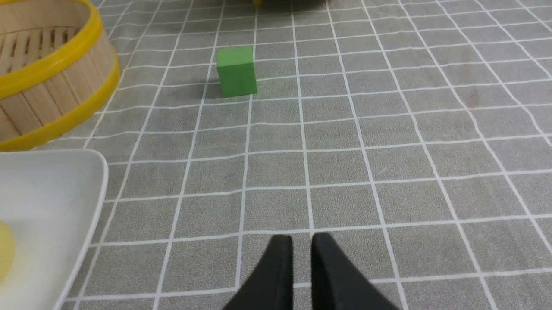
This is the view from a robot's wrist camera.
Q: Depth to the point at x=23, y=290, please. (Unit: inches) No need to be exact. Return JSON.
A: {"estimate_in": 10}
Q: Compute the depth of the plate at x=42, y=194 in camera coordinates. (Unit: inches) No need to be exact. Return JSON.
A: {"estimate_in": 12}
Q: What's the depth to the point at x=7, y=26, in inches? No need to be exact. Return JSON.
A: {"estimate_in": 18}
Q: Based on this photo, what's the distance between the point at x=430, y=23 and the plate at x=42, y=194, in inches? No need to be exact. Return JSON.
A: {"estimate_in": 18}
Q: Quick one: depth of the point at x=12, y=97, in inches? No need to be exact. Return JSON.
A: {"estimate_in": 13}
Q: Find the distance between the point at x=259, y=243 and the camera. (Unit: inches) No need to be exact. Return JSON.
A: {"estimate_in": 10}
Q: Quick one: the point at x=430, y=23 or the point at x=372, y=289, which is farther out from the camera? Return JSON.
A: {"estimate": "point at x=430, y=23"}
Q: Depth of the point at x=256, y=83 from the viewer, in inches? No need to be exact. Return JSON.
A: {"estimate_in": 16}
